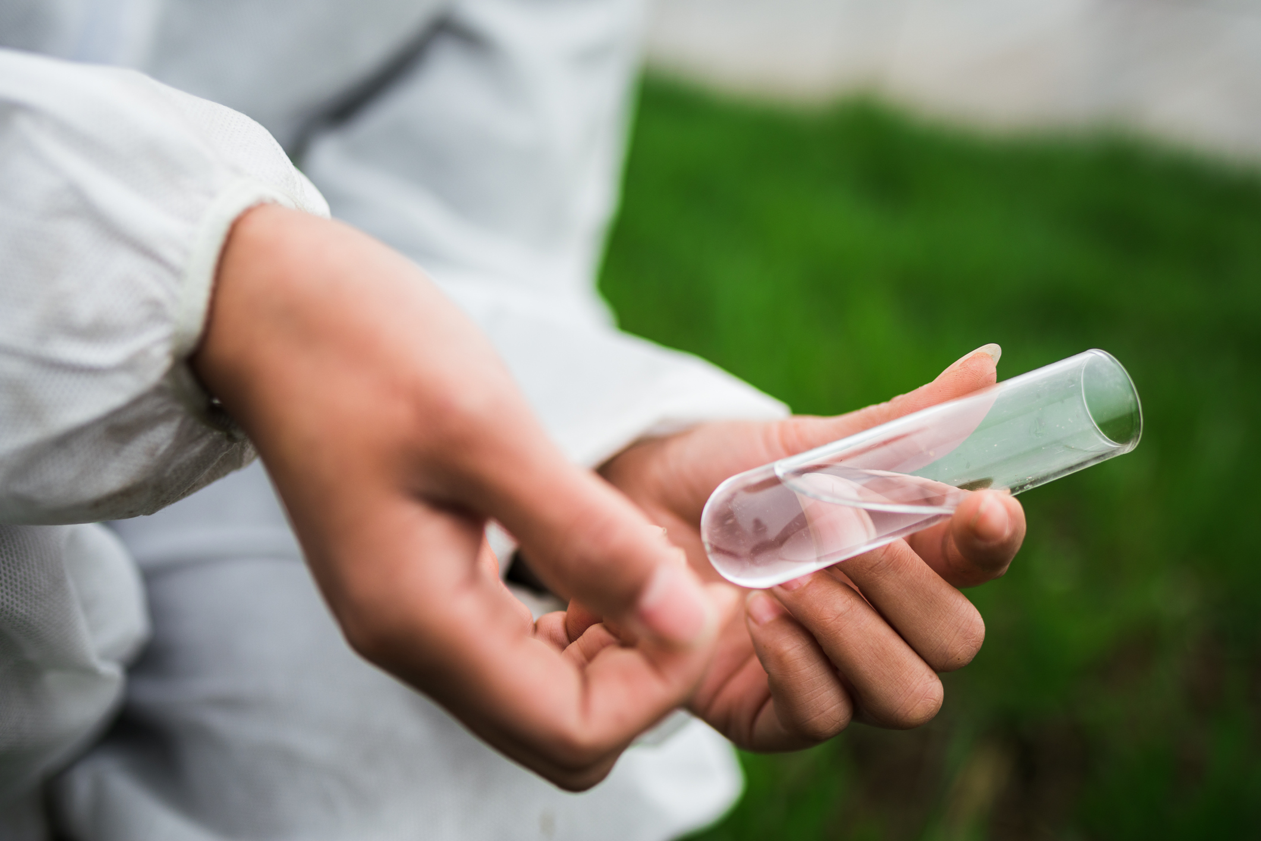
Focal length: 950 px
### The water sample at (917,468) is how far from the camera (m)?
0.211

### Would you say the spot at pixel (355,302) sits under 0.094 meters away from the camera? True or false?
false

